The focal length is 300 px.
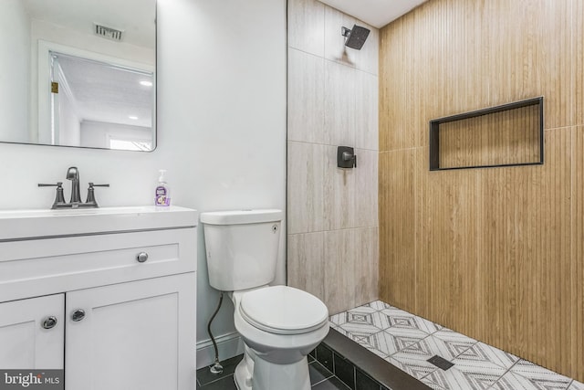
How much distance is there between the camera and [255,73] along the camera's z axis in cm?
181

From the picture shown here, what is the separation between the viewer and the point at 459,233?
188 centimetres

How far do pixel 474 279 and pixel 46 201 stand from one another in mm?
2267

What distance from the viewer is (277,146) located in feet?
6.25

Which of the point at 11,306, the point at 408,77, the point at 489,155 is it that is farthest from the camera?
the point at 408,77

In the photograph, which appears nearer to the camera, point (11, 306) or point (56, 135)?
point (11, 306)

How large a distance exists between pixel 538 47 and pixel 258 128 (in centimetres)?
154

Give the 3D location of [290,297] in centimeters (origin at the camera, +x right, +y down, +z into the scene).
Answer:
(-1, 46, 135)

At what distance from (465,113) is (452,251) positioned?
0.86 meters

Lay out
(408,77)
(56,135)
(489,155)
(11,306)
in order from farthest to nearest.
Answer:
(408,77) → (489,155) → (56,135) → (11,306)

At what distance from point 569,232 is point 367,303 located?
1321 millimetres

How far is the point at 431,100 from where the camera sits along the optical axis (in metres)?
2.02

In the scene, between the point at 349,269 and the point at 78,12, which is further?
the point at 349,269

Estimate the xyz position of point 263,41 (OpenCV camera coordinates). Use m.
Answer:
(-0.18, -0.95, 1.84)

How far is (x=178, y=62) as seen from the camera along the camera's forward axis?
5.14 ft

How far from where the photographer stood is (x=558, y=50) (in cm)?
147

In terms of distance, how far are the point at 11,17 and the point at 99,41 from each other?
31 cm

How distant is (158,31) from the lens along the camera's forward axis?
1.51m

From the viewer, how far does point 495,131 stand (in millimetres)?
1742

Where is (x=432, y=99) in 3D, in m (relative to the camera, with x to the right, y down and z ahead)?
(0.95, -0.65, 2.02)

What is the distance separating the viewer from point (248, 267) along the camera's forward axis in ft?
5.02

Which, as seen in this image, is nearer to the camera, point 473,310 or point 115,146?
point 115,146

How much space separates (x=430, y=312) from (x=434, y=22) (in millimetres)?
1956
